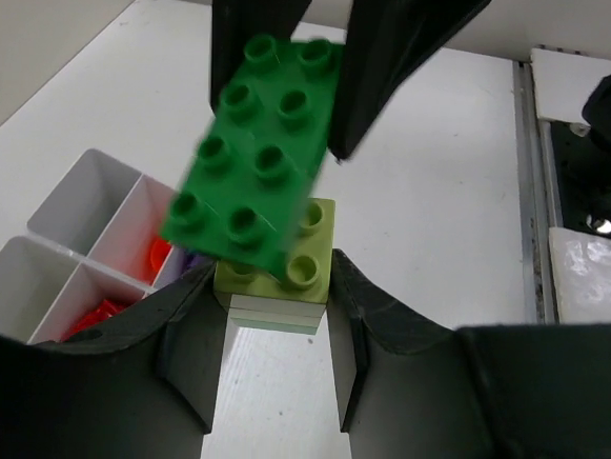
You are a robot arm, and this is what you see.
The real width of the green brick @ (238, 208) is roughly 30 mm.
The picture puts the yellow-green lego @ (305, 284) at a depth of 110 mm.
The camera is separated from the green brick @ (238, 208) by 90 mm.
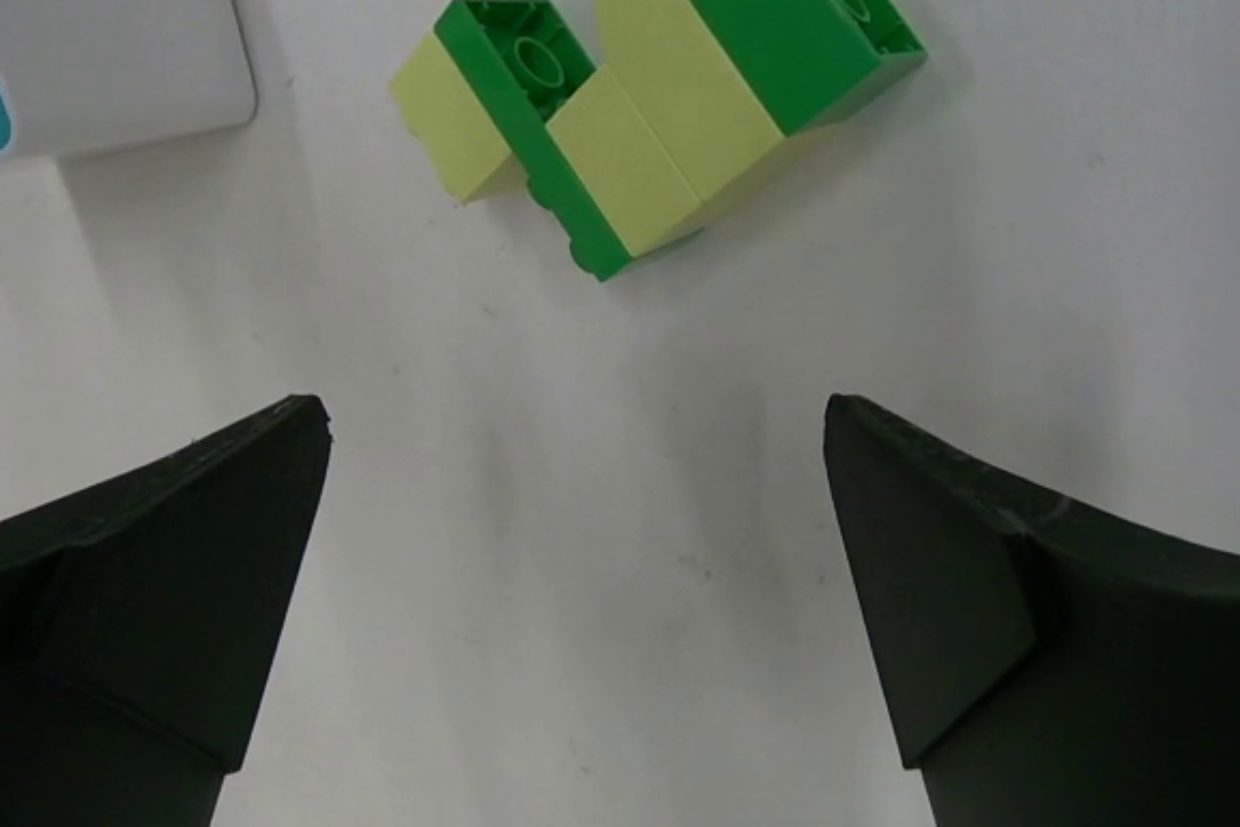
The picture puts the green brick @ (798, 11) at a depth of 130 mm.
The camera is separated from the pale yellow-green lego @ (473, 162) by 175 mm.
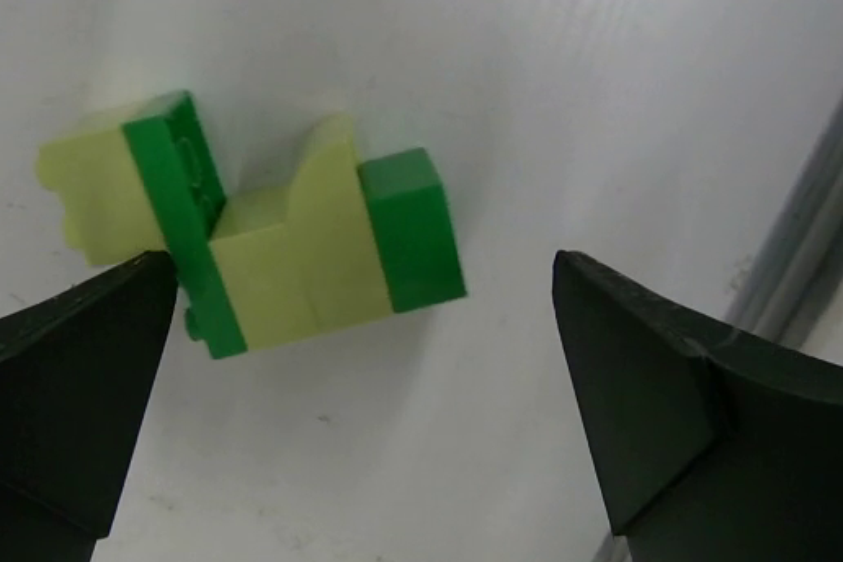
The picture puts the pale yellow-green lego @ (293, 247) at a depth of 153 mm.
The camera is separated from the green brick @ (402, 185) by 155 mm.
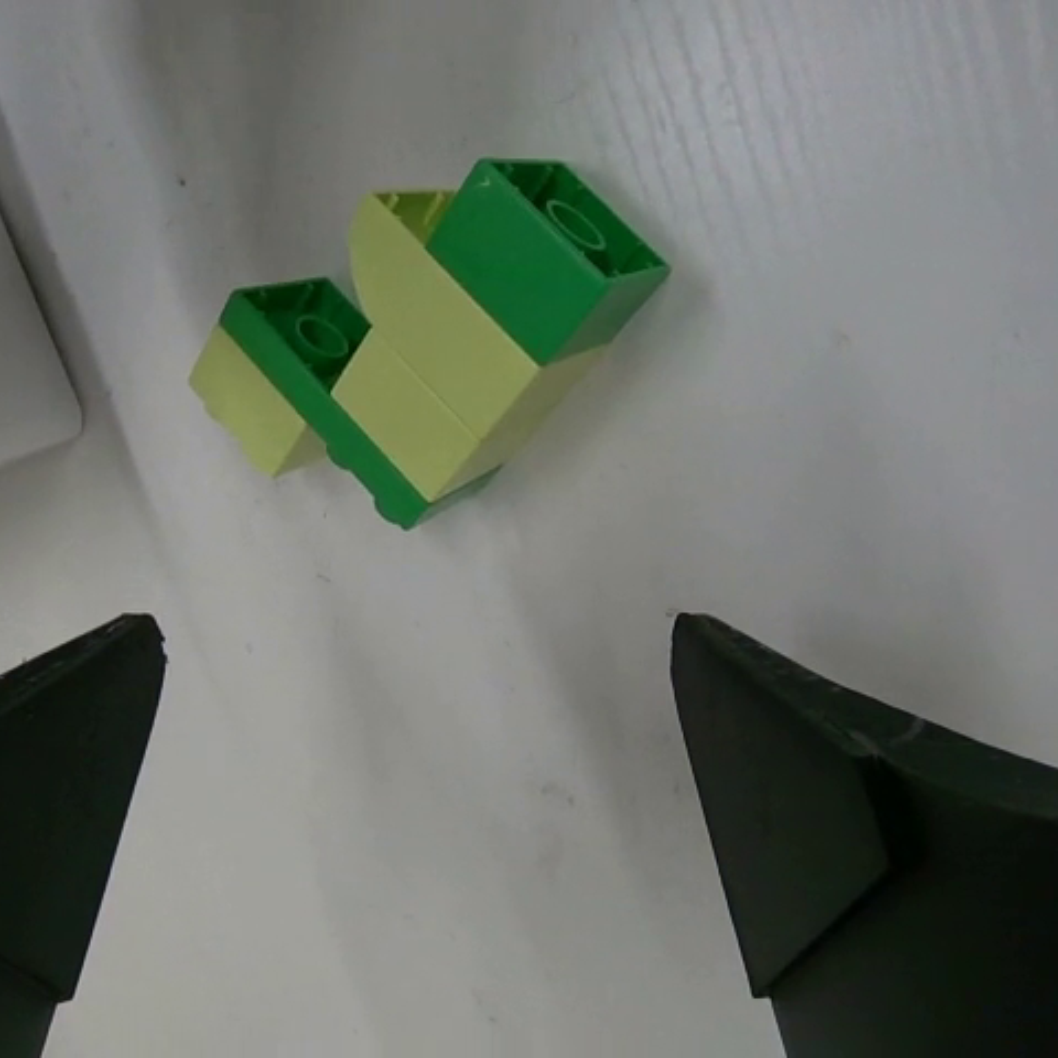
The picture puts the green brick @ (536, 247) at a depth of 143 mm.
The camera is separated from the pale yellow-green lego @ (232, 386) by 192 mm.
